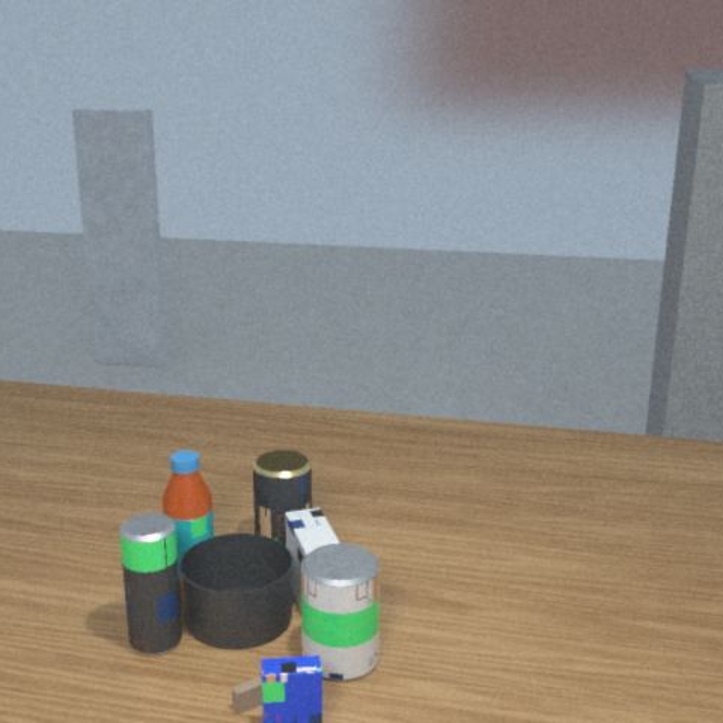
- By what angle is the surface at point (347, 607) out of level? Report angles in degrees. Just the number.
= 90
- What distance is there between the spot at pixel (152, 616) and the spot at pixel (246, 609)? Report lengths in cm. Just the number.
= 9.1
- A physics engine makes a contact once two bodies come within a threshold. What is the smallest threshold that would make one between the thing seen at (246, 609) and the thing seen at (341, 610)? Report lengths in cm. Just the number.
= 3.2
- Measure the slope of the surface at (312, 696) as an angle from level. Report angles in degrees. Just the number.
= 90
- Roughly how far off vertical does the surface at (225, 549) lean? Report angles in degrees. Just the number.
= 1
